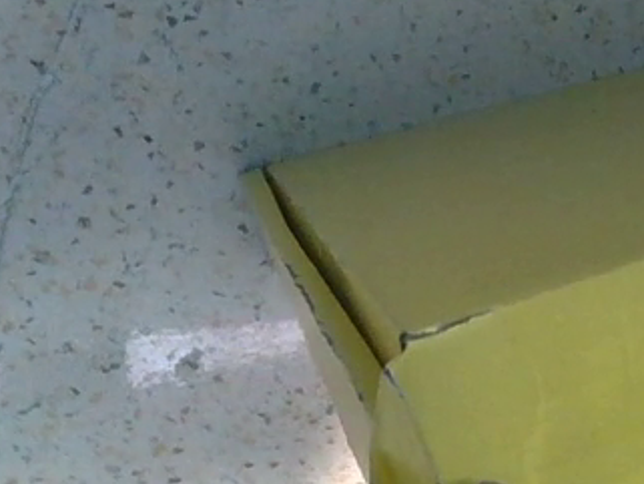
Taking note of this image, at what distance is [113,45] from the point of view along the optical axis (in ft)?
0.671

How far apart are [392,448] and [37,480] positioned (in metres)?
0.169

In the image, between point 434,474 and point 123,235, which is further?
point 123,235

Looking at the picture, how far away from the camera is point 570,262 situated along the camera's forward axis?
0.111 m

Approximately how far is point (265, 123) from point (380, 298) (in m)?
0.113

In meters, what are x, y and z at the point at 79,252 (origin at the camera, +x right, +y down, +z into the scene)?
(-0.064, 0.003, 0.220)

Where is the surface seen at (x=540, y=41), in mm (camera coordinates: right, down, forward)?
(65, -60, 227)

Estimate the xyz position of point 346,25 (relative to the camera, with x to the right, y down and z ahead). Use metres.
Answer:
(0.007, -0.058, 0.214)

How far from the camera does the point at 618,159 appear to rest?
153 mm

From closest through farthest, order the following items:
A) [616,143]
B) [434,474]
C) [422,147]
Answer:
[434,474] → [616,143] → [422,147]

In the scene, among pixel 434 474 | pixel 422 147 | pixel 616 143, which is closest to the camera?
pixel 434 474

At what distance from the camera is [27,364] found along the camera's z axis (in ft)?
0.749

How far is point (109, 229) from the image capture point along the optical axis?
0.220 m

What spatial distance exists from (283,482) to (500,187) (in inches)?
5.86

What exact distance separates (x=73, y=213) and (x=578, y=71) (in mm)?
151

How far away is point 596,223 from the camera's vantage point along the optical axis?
4.86 inches

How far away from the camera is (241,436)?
0.252 meters

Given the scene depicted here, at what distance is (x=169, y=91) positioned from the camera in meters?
0.211

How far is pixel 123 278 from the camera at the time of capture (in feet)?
0.740

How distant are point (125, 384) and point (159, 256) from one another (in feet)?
0.135

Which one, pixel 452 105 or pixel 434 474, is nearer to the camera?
pixel 434 474

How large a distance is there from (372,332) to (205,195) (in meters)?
0.117

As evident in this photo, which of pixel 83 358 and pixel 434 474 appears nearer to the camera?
pixel 434 474
